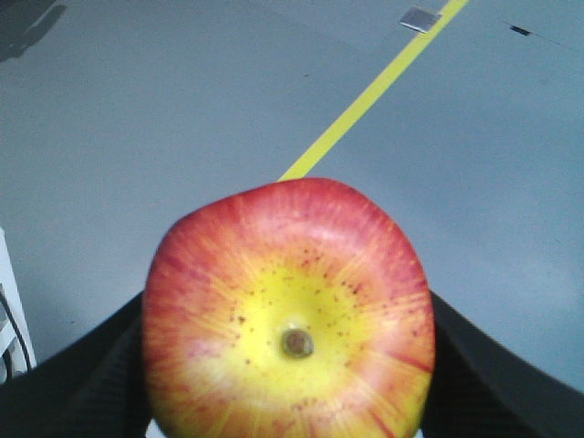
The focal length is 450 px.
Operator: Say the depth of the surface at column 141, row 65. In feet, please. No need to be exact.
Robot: 6 feet, roughly.
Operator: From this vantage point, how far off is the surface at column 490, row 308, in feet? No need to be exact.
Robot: Around 4 feet.
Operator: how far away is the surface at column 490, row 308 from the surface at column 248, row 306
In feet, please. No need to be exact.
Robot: I get 4 feet.
